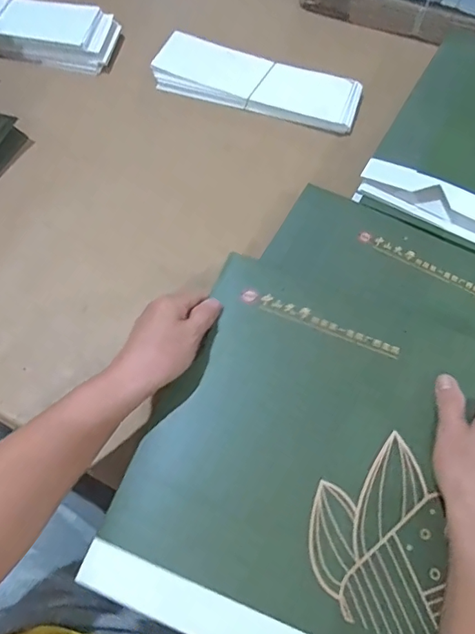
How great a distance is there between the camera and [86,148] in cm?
68.5

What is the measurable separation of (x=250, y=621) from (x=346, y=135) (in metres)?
0.600

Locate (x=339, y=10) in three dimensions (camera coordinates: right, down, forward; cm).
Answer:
(16.5, -49.8, 78.5)

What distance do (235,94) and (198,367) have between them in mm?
447

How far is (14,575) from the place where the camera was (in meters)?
0.503

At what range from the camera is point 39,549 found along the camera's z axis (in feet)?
1.737

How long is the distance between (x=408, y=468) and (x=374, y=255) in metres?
0.254

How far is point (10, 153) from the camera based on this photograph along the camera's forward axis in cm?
62.6

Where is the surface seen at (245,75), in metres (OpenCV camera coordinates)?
(0.012, -0.349, 0.698)

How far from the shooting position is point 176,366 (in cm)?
41.0

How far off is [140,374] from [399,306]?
295mm

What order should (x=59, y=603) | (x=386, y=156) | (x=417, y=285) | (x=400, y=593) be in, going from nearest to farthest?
(x=400, y=593)
(x=59, y=603)
(x=417, y=285)
(x=386, y=156)

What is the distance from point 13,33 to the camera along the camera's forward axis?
2.329 ft

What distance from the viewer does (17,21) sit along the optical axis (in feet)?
2.365

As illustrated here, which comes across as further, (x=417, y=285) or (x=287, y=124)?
(x=287, y=124)

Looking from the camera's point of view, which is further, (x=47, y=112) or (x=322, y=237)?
(x=47, y=112)

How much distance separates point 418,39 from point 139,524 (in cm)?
81.5

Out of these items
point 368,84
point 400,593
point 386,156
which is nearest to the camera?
point 400,593

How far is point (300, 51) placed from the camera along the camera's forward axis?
0.772 metres

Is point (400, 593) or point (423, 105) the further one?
point (423, 105)

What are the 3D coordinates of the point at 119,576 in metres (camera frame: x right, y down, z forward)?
(-0.094, 0.205, 0.382)

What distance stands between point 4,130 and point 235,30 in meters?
0.411

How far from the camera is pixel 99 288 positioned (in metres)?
0.612
